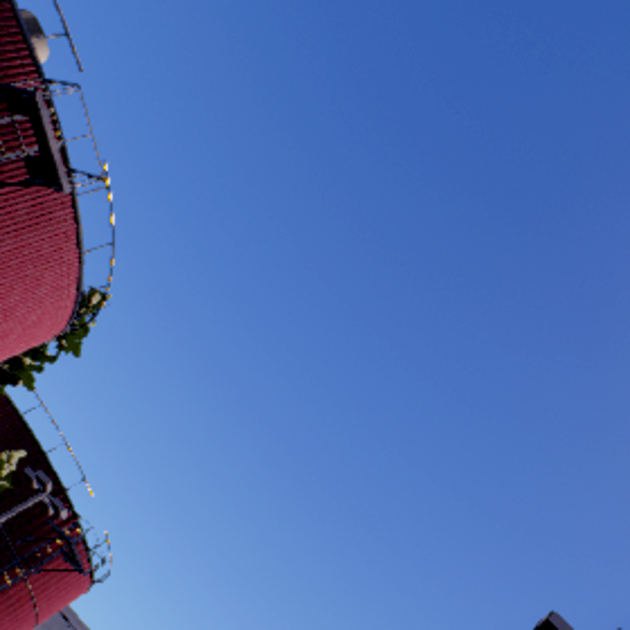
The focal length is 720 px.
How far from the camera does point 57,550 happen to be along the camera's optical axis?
36391mm

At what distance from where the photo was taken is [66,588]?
38.3 metres

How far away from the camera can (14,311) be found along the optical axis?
23.5m

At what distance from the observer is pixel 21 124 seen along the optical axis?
67.9ft

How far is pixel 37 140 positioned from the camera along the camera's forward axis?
19965 millimetres

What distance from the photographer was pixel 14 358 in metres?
32.8

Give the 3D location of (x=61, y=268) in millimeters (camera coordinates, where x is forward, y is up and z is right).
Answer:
(23552, 1212, -7386)

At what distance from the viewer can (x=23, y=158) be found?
20974mm

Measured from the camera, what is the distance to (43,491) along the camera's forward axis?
29.5 metres

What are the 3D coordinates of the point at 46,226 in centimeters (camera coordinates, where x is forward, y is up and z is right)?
(2223, 235, -735)

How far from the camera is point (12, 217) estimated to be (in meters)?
21.4
